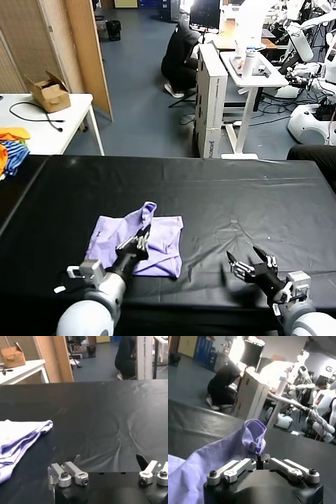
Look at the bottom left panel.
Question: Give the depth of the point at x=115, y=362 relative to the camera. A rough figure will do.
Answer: 2.65 m

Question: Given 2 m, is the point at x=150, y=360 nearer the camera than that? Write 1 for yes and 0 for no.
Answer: 1

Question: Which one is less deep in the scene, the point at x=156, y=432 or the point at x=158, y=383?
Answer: the point at x=156, y=432

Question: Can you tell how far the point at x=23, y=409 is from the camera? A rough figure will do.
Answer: 0.53 m

